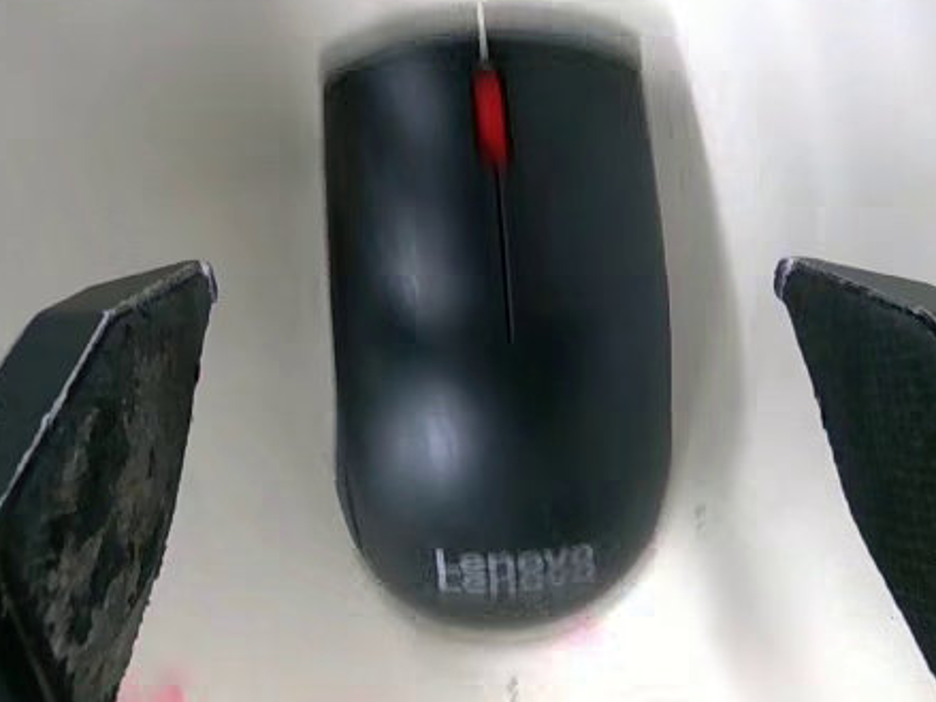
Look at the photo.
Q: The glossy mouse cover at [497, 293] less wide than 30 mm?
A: Nope
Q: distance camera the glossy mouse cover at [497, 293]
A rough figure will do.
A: ~139 mm
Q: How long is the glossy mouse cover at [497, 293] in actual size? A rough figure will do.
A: ~98 mm
